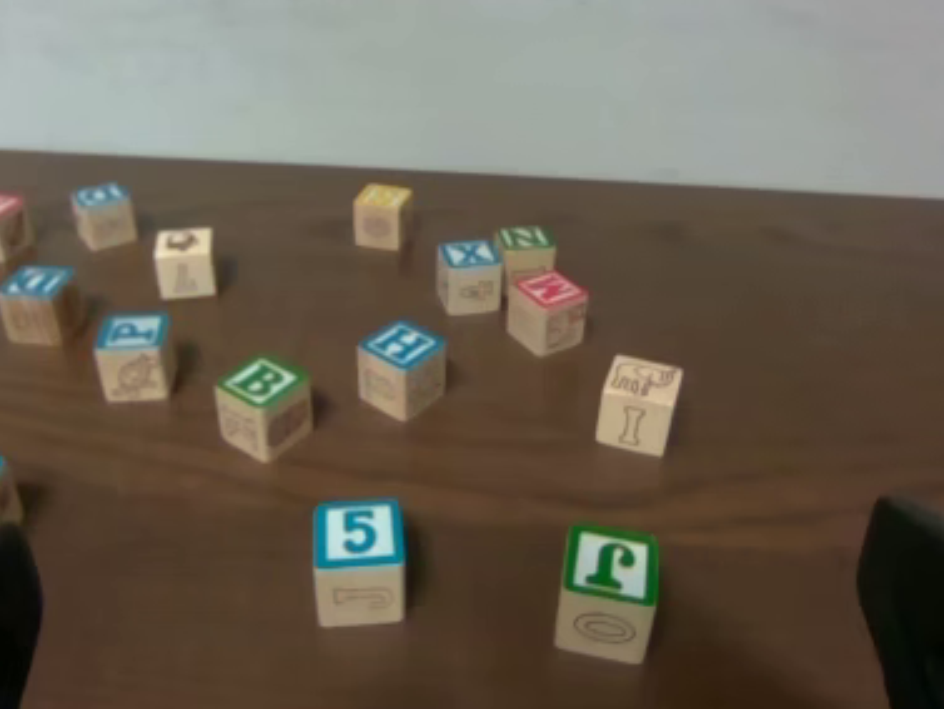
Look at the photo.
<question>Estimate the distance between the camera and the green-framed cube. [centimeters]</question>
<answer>25.7</answer>
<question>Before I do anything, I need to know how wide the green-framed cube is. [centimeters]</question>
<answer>2.9</answer>
